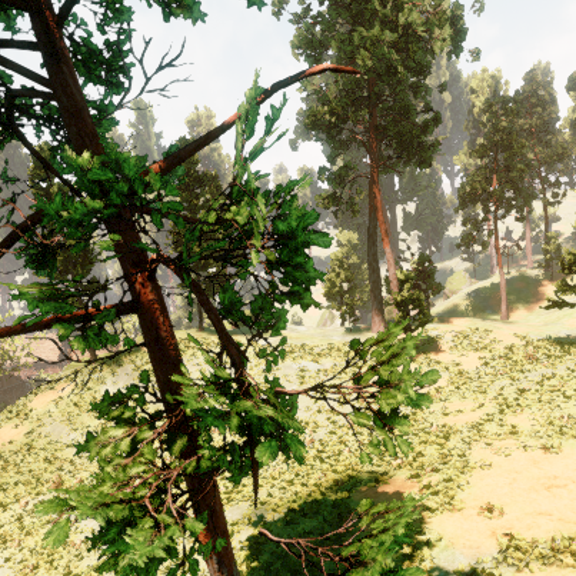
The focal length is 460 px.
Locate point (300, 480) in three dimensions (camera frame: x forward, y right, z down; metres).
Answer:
(18.63, 0.57, 8.17)

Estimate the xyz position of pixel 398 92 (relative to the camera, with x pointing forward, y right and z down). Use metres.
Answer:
(36.48, 8.64, -15.00)

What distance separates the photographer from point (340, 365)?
33024 mm

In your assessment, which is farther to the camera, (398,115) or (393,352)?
(398,115)

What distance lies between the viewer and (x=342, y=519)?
15.0 meters

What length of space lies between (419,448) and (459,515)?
17.6 ft

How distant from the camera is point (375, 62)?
110 feet

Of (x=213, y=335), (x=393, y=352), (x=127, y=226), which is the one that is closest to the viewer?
(x=393, y=352)

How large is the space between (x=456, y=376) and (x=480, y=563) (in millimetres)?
16880

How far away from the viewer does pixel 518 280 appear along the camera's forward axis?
192ft

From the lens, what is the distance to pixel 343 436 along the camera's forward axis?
2376 centimetres

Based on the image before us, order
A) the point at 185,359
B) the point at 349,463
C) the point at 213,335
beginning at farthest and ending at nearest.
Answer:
the point at 213,335 → the point at 185,359 → the point at 349,463

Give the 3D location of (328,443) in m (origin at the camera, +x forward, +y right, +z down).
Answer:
(23.21, 2.12, 8.21)

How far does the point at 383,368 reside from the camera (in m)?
3.41

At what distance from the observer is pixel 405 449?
323cm

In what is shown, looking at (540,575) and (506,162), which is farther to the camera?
(506,162)

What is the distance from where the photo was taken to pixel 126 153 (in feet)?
13.0

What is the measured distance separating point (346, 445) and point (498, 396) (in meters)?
8.10

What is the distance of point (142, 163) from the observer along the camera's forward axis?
8.16m

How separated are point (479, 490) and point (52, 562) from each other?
55.0ft

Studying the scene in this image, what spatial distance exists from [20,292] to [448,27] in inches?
1430

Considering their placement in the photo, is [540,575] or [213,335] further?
[213,335]

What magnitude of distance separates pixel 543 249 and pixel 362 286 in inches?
954
